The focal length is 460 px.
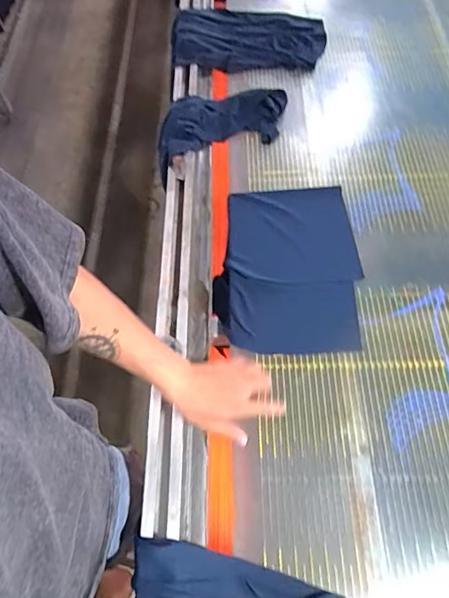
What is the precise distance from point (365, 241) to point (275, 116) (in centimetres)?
33.6

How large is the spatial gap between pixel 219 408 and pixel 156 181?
144.8cm

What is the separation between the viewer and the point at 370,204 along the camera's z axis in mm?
894

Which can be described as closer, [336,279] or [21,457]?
[21,457]

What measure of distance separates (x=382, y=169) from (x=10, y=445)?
857 millimetres

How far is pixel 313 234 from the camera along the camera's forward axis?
0.87 metres

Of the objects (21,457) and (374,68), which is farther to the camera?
(374,68)

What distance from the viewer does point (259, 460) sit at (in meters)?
0.66

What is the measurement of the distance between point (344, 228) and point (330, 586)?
0.58 meters

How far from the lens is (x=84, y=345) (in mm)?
527

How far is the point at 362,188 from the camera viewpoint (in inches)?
36.59

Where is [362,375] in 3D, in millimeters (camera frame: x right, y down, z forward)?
(217, 119, 720)

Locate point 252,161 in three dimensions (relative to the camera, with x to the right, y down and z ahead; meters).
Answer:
(0.058, -0.278, 0.937)

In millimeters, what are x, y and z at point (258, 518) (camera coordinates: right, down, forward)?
(47, 301, 632)

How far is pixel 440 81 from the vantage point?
1038 millimetres

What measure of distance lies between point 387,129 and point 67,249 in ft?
2.56

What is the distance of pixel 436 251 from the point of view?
0.86 meters

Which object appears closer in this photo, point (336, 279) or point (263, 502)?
point (263, 502)

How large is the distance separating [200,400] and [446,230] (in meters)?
0.58

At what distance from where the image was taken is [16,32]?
1.96 meters

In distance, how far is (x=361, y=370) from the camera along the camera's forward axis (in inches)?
28.47

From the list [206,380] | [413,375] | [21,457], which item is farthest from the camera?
[413,375]

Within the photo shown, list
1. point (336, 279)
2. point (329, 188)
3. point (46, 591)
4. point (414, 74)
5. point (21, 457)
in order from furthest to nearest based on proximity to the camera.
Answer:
point (414, 74) > point (329, 188) > point (336, 279) > point (46, 591) > point (21, 457)
